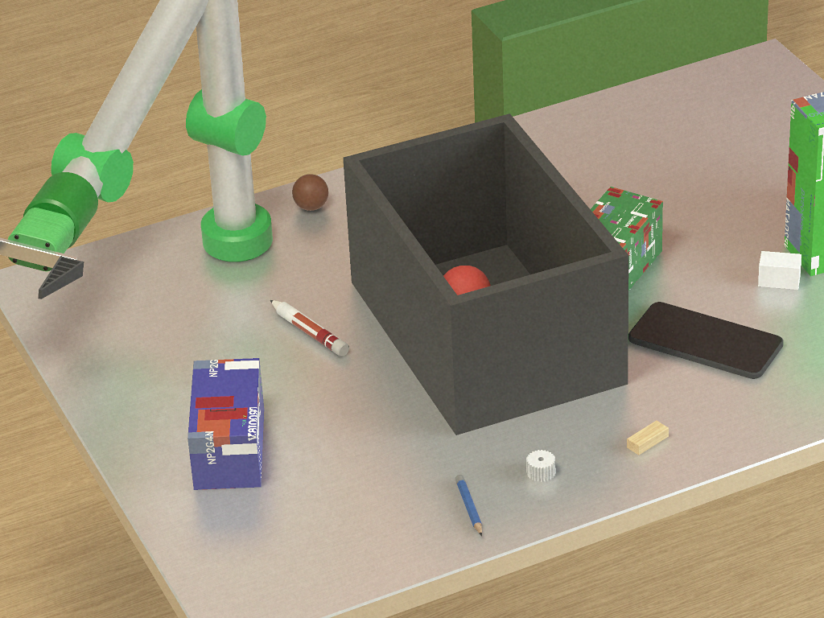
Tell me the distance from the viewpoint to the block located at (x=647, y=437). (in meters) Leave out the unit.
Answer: 2.82
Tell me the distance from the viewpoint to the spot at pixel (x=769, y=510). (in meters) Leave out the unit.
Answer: 3.79
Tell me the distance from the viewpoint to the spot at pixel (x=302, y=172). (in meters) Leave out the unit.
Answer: 4.52
